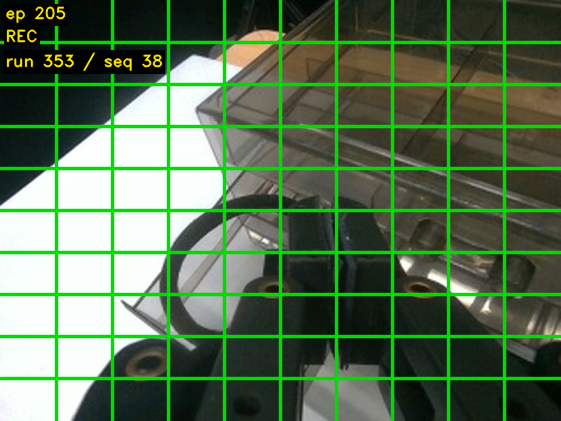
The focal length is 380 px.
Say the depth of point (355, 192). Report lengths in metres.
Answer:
roughly 0.140 meters
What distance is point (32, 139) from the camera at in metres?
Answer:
roughly 0.513 meters
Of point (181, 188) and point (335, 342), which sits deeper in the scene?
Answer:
point (181, 188)
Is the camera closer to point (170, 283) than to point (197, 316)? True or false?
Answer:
true
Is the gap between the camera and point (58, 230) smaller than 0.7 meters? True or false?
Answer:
true
